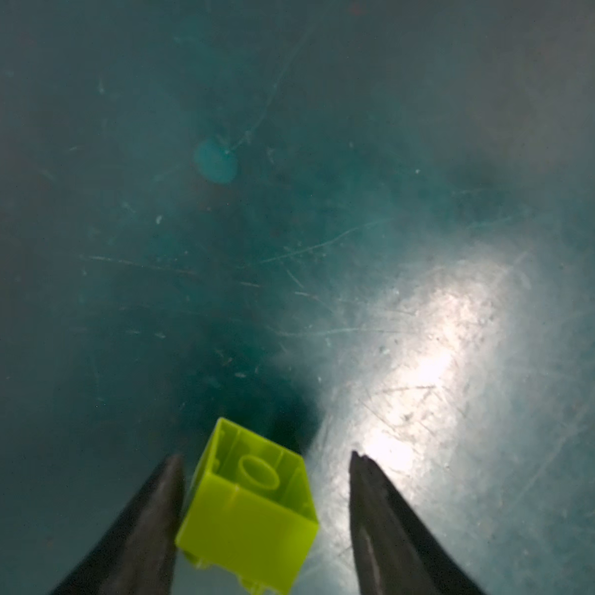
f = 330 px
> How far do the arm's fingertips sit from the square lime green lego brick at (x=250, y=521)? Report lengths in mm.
19 mm
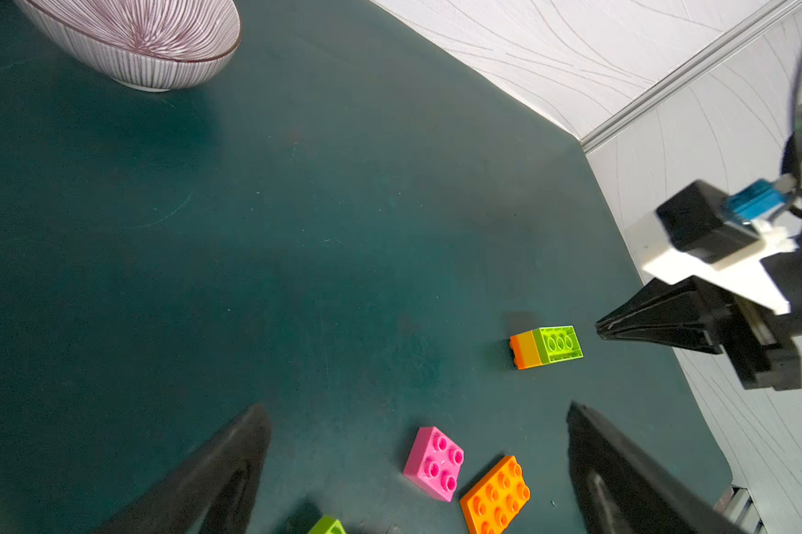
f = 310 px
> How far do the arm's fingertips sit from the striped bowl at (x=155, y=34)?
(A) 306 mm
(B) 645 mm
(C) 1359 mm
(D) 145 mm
(A)
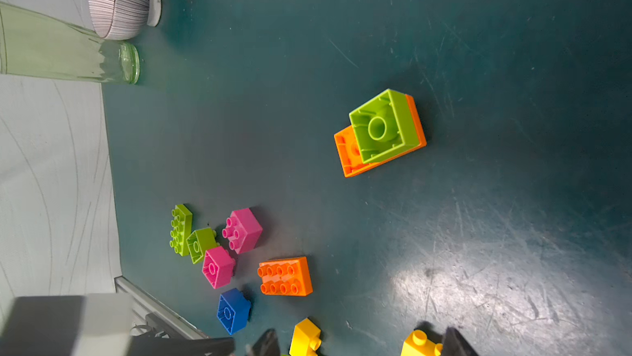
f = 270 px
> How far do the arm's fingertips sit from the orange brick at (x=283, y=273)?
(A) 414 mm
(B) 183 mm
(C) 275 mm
(B)
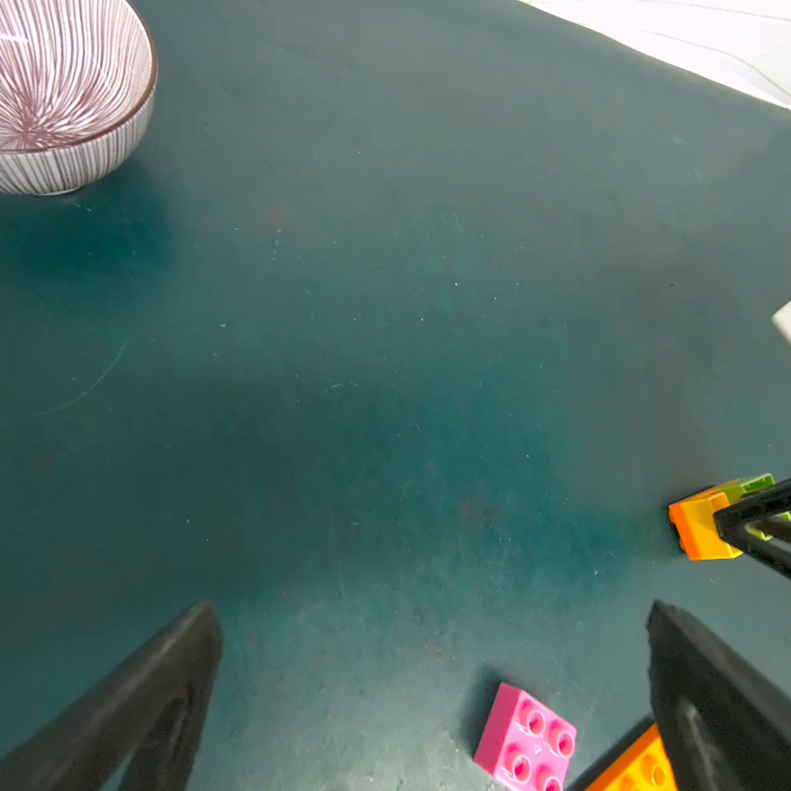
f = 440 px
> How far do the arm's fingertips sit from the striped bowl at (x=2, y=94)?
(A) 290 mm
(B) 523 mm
(A)
